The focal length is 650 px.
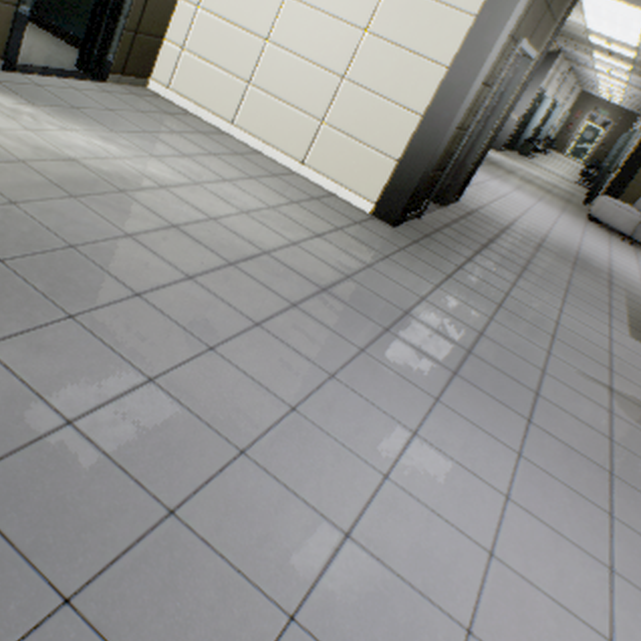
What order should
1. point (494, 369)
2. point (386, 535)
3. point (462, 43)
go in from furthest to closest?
point (462, 43) > point (494, 369) > point (386, 535)

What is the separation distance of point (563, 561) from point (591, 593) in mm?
154

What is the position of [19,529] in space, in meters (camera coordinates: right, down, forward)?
(-0.89, 0.61, 1.84)

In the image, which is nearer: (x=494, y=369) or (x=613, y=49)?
(x=494, y=369)

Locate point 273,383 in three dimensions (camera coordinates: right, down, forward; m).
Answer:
(-0.25, 0.30, 3.19)

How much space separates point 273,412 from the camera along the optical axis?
2986mm

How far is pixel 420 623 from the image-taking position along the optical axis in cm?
236

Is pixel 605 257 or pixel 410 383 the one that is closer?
pixel 410 383

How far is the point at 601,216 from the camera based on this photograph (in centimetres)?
1433

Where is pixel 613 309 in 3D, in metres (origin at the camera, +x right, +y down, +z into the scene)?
(3.28, -0.18, 8.10)

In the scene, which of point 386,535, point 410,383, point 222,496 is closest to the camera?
point 222,496

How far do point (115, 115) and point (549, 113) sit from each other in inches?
1006

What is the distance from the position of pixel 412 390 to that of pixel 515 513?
2.81ft

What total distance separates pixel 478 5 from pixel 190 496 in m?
5.57

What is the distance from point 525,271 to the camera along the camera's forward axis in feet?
25.7

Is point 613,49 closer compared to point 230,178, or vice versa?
point 230,178

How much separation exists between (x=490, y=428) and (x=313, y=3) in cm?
490

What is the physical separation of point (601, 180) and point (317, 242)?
13527 millimetres

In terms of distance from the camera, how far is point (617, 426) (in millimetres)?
4870

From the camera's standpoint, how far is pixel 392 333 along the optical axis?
443 cm

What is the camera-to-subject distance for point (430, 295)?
18.0 feet

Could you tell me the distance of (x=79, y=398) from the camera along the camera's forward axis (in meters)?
2.42

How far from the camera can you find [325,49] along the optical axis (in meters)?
6.71
